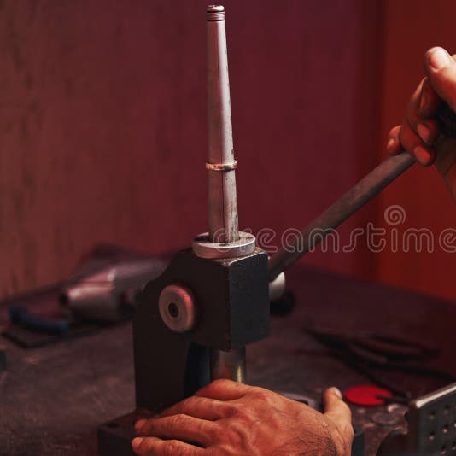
Input: More than 0.03 feet wide: is that true of the long steel rod at (220, 134)? Reply YES or NO.
Output: YES
Input: The circular knob at (178, 308) less wide than 0.09 feet? Reply YES or NO.
Output: NO
Input: Estimate the camera's range to the circular knob at (178, 308). (Unit: feet) Leave out the unit.
Output: 4.1
Input: Compare the long steel rod at (220, 134) with the red plastic disc: which one is closer to the camera?
Output: long steel rod
Input: The circular knob at (178, 308) to the long steel rod at (220, 134), how far, in feet? Leave out the unit.
Output: 0.6
